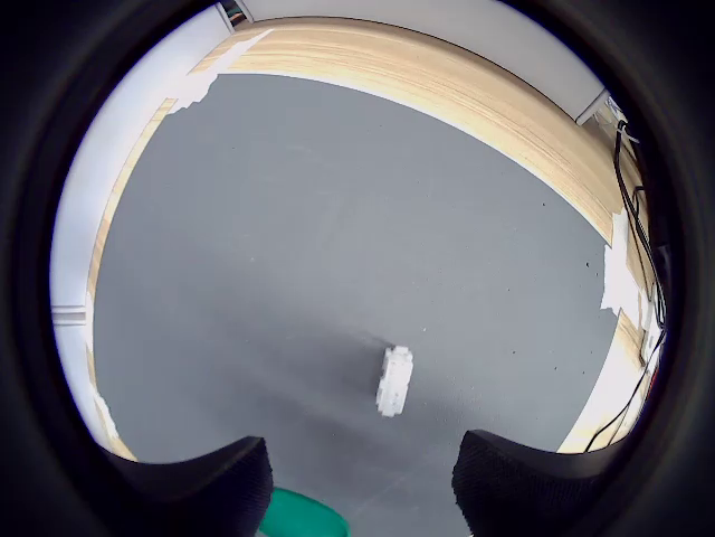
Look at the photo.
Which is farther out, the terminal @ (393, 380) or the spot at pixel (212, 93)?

The spot at pixel (212, 93) is the more distant one.

